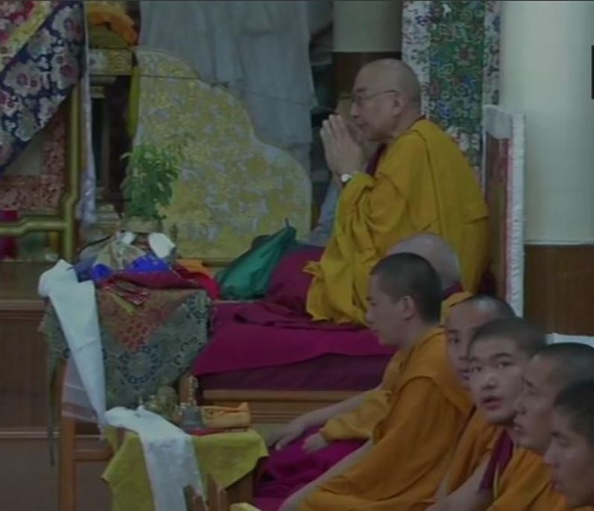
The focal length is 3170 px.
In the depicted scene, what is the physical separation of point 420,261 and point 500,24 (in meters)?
2.63

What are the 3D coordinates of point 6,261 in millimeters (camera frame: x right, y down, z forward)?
(-1158, 24, 12612)

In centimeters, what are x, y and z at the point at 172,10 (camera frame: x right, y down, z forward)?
(-52, -103, 1333)

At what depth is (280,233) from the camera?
11.2 meters

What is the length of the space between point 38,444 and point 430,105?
1.89 metres

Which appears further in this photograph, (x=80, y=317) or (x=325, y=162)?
(x=325, y=162)

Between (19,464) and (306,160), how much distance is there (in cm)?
294

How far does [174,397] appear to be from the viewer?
8.06 metres

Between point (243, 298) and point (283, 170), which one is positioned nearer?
point (243, 298)

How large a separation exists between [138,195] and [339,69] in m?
2.79

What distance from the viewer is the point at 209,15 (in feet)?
43.7

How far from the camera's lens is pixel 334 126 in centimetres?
1028

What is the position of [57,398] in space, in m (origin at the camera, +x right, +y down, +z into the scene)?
(-0.74, 0.44, 9.81)

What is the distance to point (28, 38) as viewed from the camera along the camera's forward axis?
12.1 m

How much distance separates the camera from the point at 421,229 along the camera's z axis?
32.2 ft

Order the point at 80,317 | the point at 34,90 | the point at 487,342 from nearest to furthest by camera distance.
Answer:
1. the point at 487,342
2. the point at 80,317
3. the point at 34,90

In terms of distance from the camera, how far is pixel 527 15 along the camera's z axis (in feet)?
25.0

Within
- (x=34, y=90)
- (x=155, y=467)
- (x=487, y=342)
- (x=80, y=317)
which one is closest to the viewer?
(x=487, y=342)

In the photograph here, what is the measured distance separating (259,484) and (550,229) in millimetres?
1637

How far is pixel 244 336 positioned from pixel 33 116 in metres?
2.98

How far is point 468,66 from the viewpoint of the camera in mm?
11510

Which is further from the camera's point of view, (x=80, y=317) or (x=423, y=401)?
(x=80, y=317)

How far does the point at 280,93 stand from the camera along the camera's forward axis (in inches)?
524
